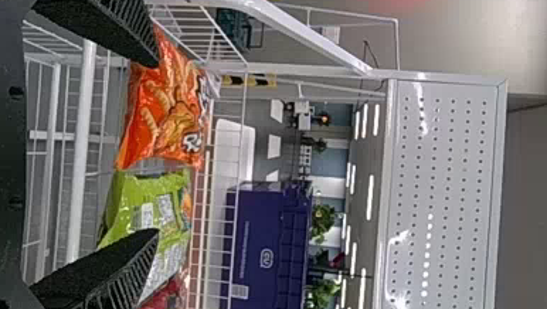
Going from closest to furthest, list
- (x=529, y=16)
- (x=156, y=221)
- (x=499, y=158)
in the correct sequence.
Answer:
(x=156, y=221), (x=499, y=158), (x=529, y=16)

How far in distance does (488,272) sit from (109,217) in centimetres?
57.8

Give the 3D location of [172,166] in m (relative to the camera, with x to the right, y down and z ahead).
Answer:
(-0.163, 0.019, 0.501)

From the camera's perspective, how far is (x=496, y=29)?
6.339ft

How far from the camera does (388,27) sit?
2.054m

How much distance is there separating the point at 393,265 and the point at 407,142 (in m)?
0.212

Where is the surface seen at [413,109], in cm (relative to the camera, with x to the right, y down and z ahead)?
(23.6, -7.6, 50.9)

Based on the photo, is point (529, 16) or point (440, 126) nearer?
point (440, 126)

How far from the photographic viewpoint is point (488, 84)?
0.491 meters

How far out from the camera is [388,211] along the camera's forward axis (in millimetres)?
519

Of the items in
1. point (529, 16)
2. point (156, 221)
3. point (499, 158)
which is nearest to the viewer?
point (156, 221)

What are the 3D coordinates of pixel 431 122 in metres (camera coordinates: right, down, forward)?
(0.266, -0.054, 0.505)

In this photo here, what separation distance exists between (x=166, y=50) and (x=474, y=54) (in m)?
2.228

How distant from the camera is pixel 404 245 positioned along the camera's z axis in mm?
518

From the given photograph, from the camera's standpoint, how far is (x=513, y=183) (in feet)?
7.442

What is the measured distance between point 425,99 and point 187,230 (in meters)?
0.439

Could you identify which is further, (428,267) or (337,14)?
(337,14)

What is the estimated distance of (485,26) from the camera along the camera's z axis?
6.380 feet

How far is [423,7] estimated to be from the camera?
6.608ft

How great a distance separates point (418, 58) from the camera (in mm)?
2025

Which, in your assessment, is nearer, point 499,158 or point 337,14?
point 499,158

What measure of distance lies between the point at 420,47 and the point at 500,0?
58.5cm

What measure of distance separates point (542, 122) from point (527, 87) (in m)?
0.352
